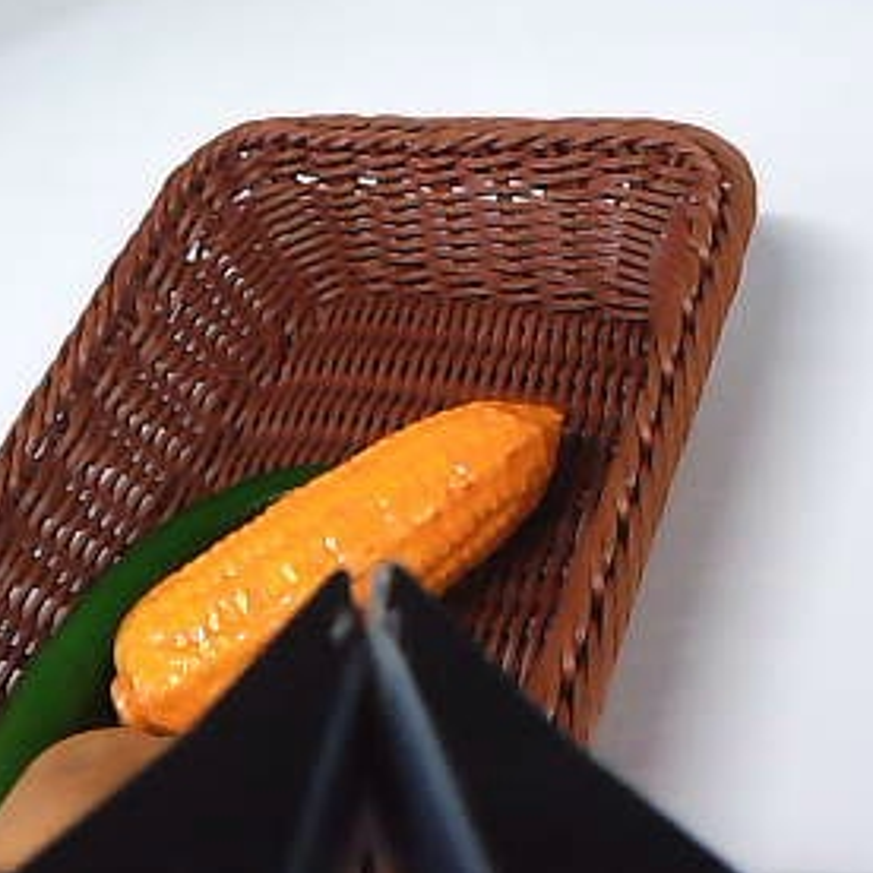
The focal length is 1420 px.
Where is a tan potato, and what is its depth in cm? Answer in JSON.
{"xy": [86, 763], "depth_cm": 33.6}
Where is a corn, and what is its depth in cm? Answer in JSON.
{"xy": [431, 495], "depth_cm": 36.7}
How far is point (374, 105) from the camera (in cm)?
57.6
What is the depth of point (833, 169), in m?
0.475
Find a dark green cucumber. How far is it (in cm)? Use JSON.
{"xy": [52, 700], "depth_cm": 37.1}
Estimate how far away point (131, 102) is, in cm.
63.1
